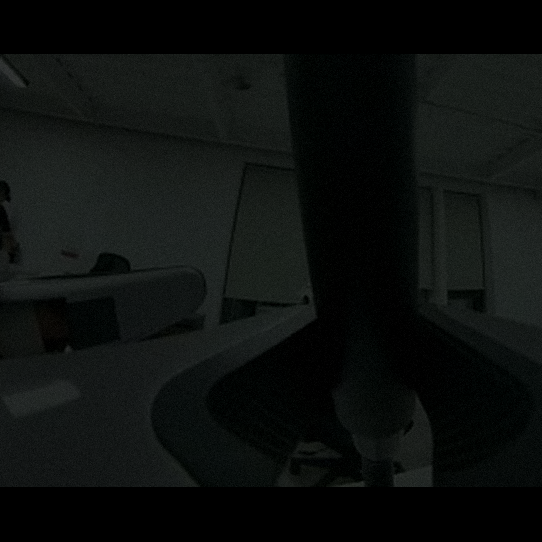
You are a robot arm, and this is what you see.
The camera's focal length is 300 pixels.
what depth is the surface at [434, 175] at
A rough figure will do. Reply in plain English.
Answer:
Relative to the camera, the surface at [434, 175] sits at a depth of 338 cm.
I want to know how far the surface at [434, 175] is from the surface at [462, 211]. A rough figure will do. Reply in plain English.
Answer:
The estimated distance from the surface at [462, 211] to the surface at [434, 175] is 64 cm.
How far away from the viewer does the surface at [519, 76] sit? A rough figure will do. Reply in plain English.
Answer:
The camera depth at the surface at [519, 76] is 145 cm.
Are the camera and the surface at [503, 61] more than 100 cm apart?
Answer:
yes
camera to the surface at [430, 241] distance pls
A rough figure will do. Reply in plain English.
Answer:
Seen from the camera, the surface at [430, 241] lies at a depth of 340 cm.
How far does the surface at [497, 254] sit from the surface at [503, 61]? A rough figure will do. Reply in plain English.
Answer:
The direct distance between the surface at [503, 61] and the surface at [497, 254] works out to 265 cm.
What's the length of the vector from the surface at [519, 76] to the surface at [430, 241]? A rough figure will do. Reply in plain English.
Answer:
In the real scene, the surface at [519, 76] and the surface at [430, 241] are separated by 227 cm, point to point.
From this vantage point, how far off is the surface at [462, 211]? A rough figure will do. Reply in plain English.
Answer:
Looking through the camera, the surface at [462, 211] is about 340 cm away.
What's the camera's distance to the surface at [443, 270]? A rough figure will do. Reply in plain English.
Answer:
The estimated depth of the surface at [443, 270] from the camera is 325 cm.
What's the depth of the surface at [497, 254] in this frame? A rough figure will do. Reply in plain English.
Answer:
The distance from the camera to the surface at [497, 254] is 320 cm.
